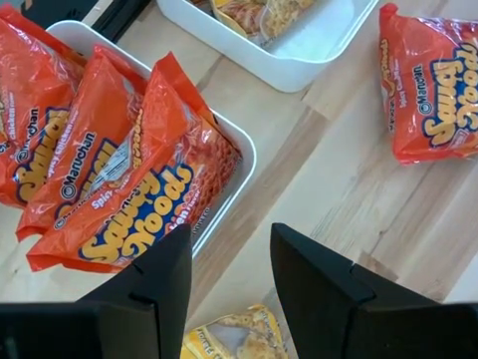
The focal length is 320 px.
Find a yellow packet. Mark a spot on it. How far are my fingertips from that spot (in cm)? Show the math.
Where the fingertips would meet: at (229, 239), depth ≈ 11.0 cm
Yellow packet: at (242, 335), depth ≈ 26.8 cm
Forward = object depth − fingertip depth = 26.8 − 11.0 = 15.8 cm
Right of the fingertips ≈ 2.6 cm
Down from the fingertips ≈ 10.8 cm
Distance = √(forward² + right² + down²) = √(15.8² + 2.6² + 10.8²) = 19.3 cm
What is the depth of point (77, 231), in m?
0.190
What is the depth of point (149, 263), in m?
0.076
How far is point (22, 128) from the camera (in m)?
0.226
